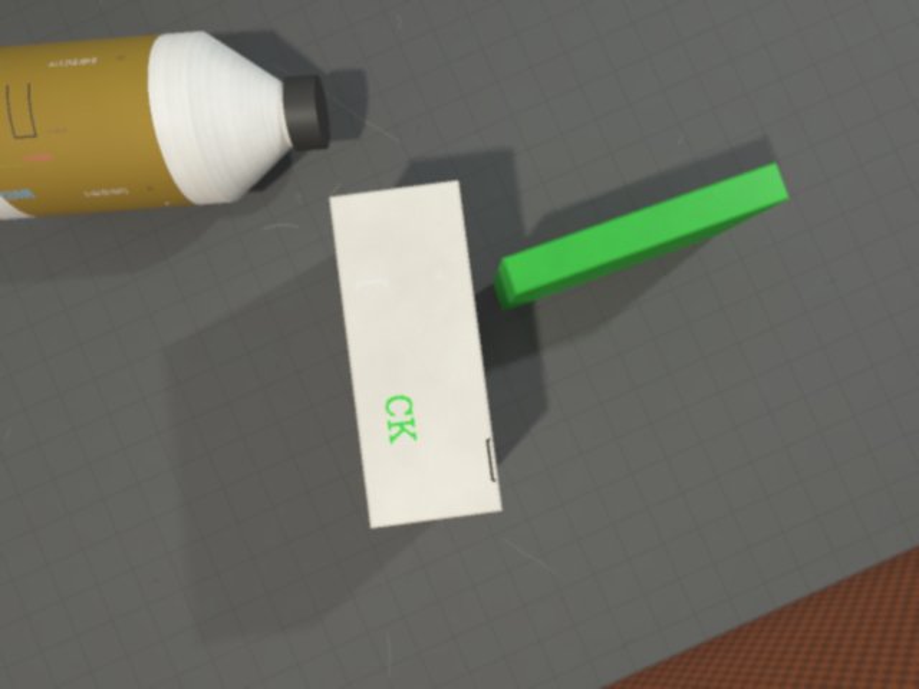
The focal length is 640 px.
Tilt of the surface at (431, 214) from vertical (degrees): 90
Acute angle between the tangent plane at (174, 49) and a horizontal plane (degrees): 29
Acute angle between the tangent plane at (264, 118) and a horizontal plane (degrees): 43
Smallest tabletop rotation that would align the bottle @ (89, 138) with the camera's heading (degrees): 86
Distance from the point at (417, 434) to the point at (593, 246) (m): 0.094
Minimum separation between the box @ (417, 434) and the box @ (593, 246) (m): 0.013
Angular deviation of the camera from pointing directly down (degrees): 2
